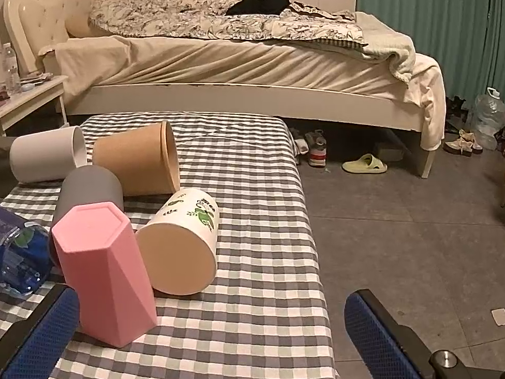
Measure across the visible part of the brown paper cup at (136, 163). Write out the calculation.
Actual size ~ 7.6 cm
Opposite edges: (128, 130), (145, 195)
Size in pixels = sqrt((145 - 128)**2 + (195 - 130)**2) = 67 px
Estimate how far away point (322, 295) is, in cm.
25.5
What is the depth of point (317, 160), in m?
1.437
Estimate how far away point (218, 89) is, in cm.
128.8
